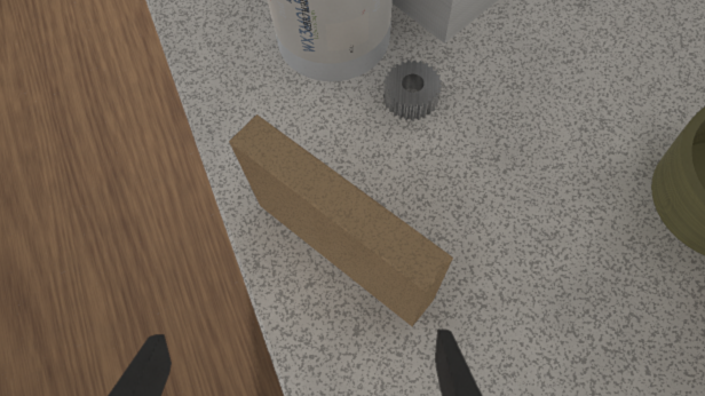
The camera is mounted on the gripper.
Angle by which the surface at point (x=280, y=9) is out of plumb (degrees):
1
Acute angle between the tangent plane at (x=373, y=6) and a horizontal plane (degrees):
90
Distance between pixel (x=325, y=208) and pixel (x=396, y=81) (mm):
112
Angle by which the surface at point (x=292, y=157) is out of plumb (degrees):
90
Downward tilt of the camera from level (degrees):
65
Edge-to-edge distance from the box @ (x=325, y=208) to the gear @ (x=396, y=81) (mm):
68
